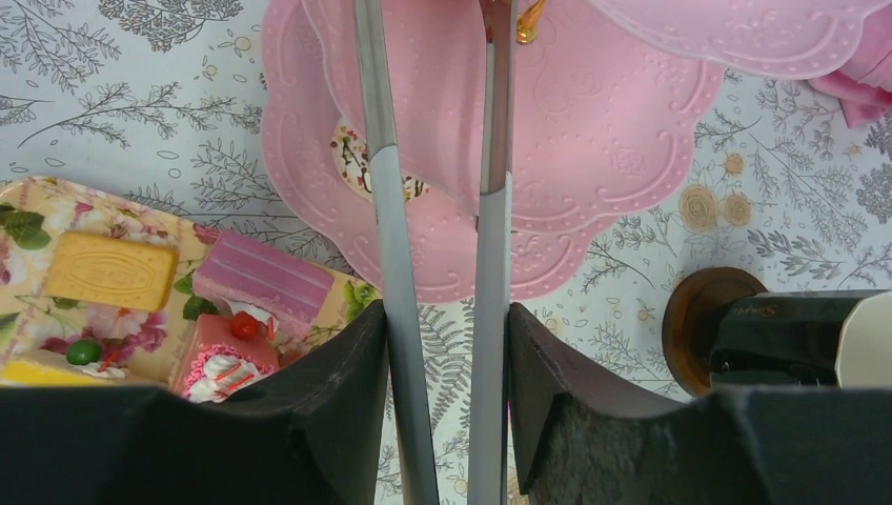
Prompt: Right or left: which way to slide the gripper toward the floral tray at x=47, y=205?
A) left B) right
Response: A

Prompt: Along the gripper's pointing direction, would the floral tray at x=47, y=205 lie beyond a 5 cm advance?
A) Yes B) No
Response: A

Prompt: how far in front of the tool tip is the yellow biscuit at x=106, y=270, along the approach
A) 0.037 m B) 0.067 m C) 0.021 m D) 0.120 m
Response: B

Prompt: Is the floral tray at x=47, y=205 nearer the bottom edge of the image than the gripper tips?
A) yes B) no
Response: B

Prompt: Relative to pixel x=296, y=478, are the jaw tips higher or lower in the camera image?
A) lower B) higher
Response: B

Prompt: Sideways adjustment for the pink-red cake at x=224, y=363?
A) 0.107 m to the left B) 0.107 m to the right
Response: A

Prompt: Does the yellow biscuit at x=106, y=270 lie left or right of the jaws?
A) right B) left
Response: B

